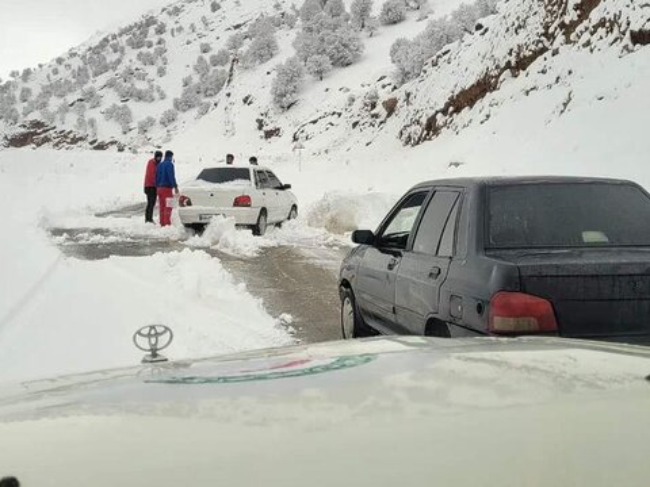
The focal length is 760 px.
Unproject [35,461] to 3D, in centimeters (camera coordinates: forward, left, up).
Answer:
(145, 56, -43)

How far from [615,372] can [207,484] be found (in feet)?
4.41

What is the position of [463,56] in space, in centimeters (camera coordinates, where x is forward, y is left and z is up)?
(3175, -580, 784)

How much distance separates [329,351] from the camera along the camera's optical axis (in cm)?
294

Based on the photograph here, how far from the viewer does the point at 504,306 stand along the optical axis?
4070mm

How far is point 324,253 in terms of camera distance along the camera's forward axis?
13.6m

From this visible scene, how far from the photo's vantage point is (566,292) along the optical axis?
13.5ft

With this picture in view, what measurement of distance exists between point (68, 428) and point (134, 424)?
145mm

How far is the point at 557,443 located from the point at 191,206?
1431cm

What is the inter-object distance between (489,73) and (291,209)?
1181 centimetres

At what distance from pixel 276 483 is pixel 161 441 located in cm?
31

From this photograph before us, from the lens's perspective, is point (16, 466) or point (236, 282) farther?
point (236, 282)

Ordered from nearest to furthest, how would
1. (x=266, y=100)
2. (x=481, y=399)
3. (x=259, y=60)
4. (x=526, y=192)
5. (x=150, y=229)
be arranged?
(x=481, y=399) → (x=526, y=192) → (x=150, y=229) → (x=266, y=100) → (x=259, y=60)

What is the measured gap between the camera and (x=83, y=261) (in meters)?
10.3

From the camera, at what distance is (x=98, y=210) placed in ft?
77.1

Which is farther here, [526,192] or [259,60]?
[259,60]

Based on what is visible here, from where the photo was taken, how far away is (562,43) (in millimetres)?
23220

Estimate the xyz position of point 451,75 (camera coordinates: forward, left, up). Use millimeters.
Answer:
(30743, -5124, 6832)

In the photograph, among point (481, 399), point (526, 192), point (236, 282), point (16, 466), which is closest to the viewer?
point (16, 466)

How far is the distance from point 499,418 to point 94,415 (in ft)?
3.07

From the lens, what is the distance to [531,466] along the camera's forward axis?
1.51 m

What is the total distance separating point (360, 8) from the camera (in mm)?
66421

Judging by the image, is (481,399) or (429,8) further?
(429,8)
